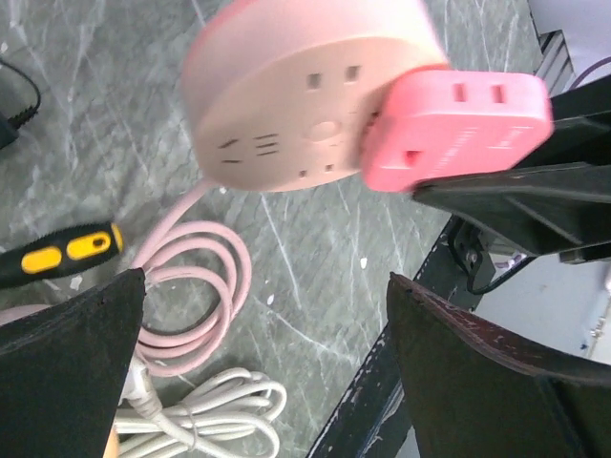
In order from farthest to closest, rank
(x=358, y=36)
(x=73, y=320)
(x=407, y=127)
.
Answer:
(x=407, y=127)
(x=358, y=36)
(x=73, y=320)

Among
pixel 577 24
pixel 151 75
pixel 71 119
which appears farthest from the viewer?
pixel 577 24

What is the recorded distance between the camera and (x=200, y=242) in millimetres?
258

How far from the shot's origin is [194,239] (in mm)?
255

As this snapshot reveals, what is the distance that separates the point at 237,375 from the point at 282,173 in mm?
188

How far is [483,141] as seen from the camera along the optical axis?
0.486ft

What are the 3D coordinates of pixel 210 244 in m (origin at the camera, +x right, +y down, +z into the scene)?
(-0.061, 0.010, 0.262)

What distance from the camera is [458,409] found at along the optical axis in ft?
0.29

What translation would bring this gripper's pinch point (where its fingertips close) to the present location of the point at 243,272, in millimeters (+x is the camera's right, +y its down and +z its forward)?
(-28, 12, 136)

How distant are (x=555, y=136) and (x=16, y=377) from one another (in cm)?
20.7

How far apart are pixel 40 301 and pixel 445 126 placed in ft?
0.73

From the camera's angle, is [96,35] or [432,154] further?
[96,35]

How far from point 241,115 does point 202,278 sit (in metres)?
0.16

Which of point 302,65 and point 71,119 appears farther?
point 71,119

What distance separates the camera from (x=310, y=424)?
1.197 ft

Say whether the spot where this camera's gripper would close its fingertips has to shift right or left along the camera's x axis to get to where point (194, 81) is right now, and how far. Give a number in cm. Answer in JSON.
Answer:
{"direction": "left", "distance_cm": 2.1}

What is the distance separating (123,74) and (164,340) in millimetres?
168

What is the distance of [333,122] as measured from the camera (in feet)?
0.49

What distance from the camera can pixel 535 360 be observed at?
0.250 ft

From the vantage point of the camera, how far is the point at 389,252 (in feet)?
1.35

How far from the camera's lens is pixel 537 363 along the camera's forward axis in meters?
0.07

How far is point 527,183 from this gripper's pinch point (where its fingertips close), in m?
0.11

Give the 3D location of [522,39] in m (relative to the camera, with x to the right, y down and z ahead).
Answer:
(0.279, -0.244, 0.545)

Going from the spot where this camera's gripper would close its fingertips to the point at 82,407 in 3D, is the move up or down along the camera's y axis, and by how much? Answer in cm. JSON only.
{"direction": "down", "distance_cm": 2.7}

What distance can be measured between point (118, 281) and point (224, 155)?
59 mm

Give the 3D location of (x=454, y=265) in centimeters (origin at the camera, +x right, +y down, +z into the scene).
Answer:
(17.1, 4.2, 48.3)
